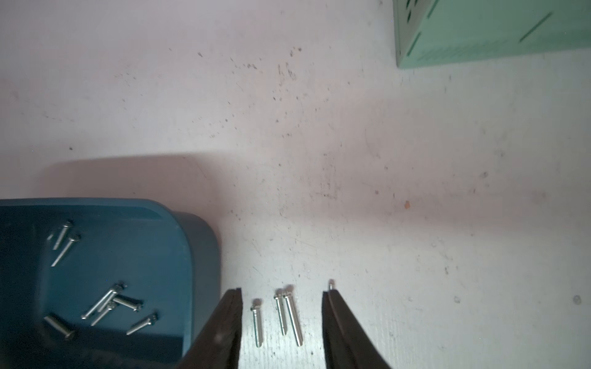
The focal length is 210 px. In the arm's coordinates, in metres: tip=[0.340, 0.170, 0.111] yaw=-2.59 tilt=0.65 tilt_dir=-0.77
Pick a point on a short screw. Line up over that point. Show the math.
Short screw: at (68, 224)
Going straight down, the gripper lands at: (307, 260)
Gap right in the picture: about -0.278 m
Gap up in the picture: about 0.027 m
Picture right, in the arm's axes = (cos(yaw), sin(yaw)) = (cos(-2.59), sin(-2.59)) = (-0.852, -0.524)
Picture up, in the arm's axes = (-sin(yaw), cos(yaw)) = (0.524, -0.852)
Move = gap right * picture right + gap up * picture up = -0.278 * (-0.852, -0.524) + 0.027 * (0.524, -0.852) = (0.251, 0.123) m
Target = tip + move = (0.340, 0.170) + (0.251, 0.123) = (0.591, 0.293) m
Distance to move = sqrt(0.251^2 + 0.123^2) = 0.280 m
Lined up already (within 0.02 m)? 0.280 >= 0.02, so no
